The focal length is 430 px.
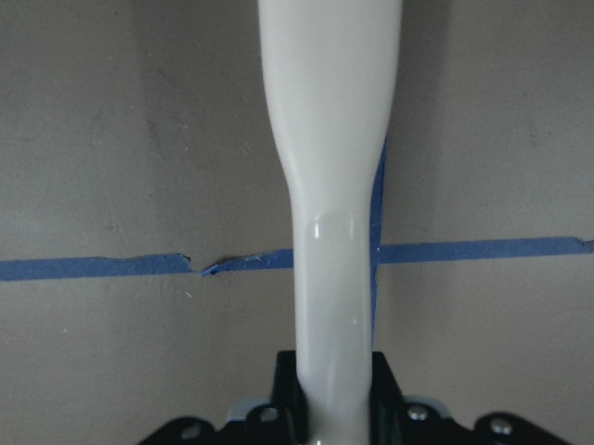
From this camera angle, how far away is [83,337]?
206 mm

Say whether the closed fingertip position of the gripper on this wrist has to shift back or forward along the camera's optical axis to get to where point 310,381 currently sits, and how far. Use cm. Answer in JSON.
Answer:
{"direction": "back", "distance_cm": 3.2}

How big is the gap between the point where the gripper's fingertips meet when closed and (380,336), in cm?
6.8

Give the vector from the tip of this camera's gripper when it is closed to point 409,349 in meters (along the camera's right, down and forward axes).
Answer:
(0.046, 0.009, 0.066)

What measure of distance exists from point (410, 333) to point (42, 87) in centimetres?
20.0

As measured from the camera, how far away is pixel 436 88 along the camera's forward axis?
0.586 ft

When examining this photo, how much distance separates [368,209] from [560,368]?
192 mm

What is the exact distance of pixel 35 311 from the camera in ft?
0.650

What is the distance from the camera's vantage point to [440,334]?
8.83 inches

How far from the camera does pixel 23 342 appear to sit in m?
0.203

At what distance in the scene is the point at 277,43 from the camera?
0.112 metres

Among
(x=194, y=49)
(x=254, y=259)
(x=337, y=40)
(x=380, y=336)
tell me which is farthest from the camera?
(x=380, y=336)

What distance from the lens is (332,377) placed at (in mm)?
126

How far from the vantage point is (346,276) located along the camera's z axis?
121mm

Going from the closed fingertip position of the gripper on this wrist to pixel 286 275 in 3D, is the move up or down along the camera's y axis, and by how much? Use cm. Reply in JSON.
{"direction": "up", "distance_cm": 3.3}

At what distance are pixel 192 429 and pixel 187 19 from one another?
0.140 m

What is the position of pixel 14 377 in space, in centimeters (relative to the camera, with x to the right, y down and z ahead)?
(-14.2, 7.8, 21.0)

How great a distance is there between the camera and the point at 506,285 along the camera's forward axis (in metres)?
0.218

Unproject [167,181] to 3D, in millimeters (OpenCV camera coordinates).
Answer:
(-57, -16, 183)

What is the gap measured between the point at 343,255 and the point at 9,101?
14.5 cm

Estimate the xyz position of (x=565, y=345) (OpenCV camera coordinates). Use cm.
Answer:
(14.5, 6.9, 23.5)

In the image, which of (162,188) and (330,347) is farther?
(162,188)

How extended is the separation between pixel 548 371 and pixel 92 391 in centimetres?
24.6

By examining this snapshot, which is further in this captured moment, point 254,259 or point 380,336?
point 380,336

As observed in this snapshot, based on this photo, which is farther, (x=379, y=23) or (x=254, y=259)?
(x=254, y=259)

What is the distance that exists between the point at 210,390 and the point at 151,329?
0.047 metres

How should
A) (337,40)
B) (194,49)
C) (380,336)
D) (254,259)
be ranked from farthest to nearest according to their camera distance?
(380,336) > (254,259) > (194,49) > (337,40)
